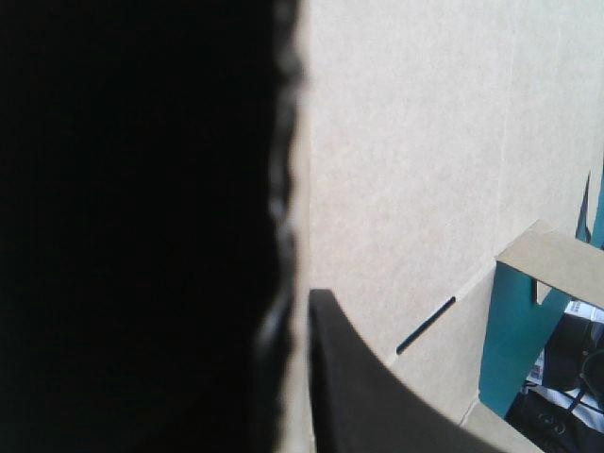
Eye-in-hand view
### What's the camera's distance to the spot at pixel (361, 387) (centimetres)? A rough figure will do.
7 cm.

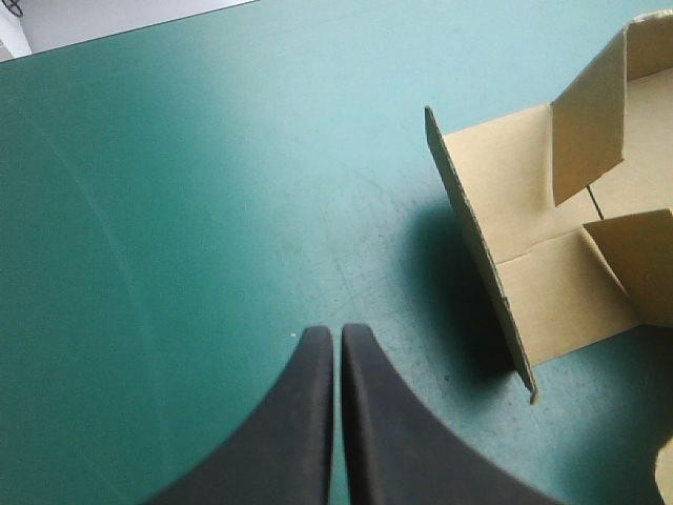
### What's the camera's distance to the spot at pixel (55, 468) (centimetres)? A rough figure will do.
34 cm.

